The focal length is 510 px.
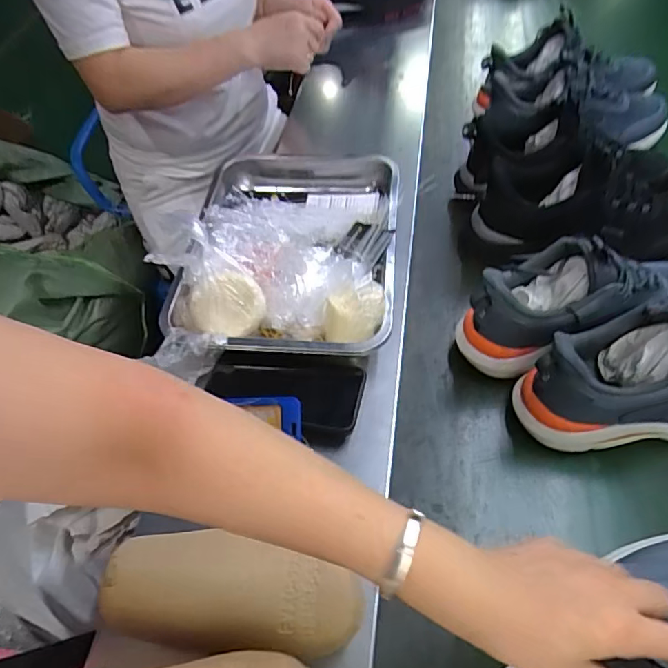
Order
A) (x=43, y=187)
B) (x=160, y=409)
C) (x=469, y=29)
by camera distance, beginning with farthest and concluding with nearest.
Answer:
1. (x=43, y=187)
2. (x=469, y=29)
3. (x=160, y=409)

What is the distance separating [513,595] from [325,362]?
0.323 metres

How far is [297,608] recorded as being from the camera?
355 mm

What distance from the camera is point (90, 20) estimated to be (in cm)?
72.8

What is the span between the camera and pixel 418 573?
0.267 metres

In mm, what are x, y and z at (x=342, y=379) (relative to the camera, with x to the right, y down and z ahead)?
(9, 50, 551)

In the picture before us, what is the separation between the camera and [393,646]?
44.2cm

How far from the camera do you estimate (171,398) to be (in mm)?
256

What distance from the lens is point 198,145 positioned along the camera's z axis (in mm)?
921

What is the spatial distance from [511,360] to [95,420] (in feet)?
1.439

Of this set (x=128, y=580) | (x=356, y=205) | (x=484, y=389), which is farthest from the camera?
(x=356, y=205)

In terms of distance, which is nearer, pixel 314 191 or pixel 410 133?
pixel 314 191

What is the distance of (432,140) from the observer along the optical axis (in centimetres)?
86.0

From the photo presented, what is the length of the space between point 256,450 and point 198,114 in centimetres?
77.1

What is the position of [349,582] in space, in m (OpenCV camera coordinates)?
(0.011, 0.186, 0.372)

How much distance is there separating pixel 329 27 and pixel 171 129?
0.330 m

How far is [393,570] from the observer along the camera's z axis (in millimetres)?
269

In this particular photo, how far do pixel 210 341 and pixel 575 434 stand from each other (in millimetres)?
390

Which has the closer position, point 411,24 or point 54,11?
point 54,11

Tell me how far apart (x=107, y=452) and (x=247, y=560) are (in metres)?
0.175

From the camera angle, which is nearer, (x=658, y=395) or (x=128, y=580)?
(x=128, y=580)

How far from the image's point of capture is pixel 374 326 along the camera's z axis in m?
0.544

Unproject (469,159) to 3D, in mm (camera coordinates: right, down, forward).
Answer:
(194, -249, 746)
